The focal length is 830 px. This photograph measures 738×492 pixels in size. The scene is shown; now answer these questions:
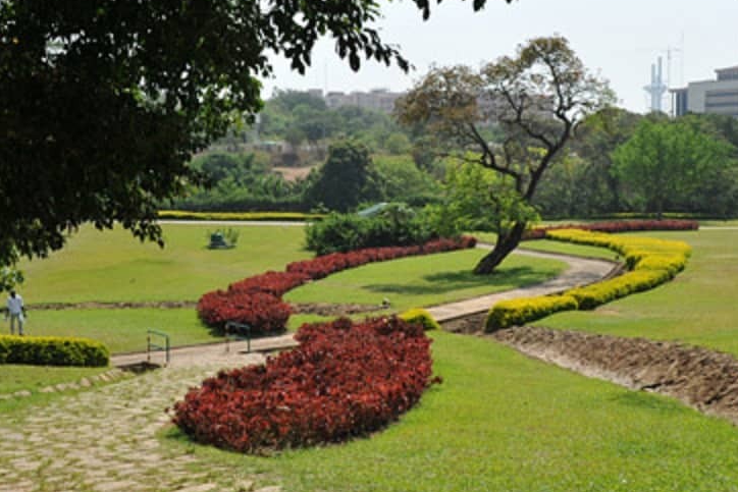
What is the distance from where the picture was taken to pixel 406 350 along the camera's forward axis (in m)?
14.2

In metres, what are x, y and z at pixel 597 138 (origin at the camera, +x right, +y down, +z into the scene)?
(19.17, -9.04, 67.80)

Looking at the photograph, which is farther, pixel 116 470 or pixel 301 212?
pixel 301 212

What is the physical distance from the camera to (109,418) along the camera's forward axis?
1169 centimetres

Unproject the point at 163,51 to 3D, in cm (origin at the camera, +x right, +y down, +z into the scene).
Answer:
(-150, -143, 620)

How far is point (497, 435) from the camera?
9567 mm

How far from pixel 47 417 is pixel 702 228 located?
45250 millimetres

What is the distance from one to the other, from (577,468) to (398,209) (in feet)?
109

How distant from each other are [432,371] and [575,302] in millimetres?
8843

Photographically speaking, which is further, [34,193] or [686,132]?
[686,132]

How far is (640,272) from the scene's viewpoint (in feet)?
84.0

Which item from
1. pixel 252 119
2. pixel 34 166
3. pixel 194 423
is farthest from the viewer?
pixel 194 423

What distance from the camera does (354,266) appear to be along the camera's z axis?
35.7m

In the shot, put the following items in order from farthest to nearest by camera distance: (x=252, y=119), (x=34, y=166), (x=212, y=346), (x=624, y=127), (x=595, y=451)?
(x=624, y=127), (x=212, y=346), (x=595, y=451), (x=252, y=119), (x=34, y=166)

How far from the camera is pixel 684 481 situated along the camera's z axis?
7.31 m

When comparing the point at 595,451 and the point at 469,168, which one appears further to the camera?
the point at 469,168

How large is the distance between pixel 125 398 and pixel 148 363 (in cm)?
505

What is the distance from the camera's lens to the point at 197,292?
30.6 metres

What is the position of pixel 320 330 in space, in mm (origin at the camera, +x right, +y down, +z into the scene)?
(-978, 1746, 17459)

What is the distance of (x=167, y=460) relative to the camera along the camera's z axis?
9040 millimetres

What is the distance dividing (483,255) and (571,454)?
98.8 ft

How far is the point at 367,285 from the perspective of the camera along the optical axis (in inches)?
1191

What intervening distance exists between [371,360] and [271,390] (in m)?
2.40
